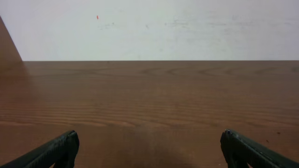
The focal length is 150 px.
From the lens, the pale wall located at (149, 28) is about 0.535 meters away.
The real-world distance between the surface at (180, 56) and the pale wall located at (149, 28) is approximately 0.159 meters.
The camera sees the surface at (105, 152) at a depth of 0.271 meters.
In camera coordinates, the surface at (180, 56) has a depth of 0.588 meters.
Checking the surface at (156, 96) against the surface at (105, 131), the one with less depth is the surface at (105, 131).
